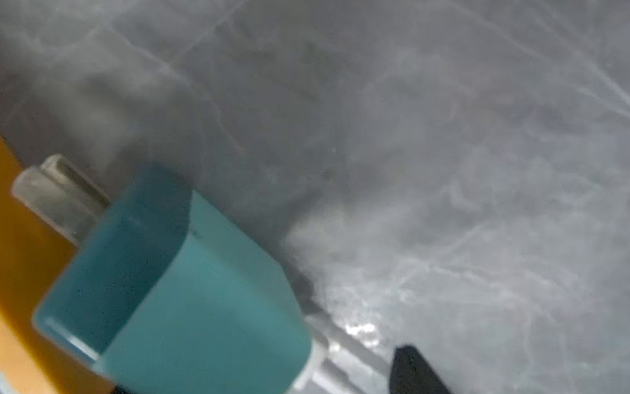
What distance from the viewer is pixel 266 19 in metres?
0.100

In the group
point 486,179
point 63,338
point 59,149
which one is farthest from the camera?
point 486,179

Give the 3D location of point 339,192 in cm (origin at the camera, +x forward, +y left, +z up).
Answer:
(11.7, -0.6, 0.2)

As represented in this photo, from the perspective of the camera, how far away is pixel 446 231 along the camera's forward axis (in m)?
0.125

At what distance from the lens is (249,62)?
0.335 ft

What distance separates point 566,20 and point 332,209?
0.075 meters

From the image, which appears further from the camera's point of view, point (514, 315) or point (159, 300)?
point (514, 315)

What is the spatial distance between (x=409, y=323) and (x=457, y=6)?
3.24 inches

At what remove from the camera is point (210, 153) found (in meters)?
0.107

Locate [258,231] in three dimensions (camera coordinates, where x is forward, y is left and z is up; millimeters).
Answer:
(116, 15, -8)

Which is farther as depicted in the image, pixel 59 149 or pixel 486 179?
pixel 486 179

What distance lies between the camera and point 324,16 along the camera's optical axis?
0.102 meters

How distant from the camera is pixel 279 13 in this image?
0.328ft

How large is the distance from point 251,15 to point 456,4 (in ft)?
0.169

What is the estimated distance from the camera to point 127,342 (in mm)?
76

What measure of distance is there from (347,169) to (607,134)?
71 millimetres

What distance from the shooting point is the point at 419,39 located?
0.108 meters
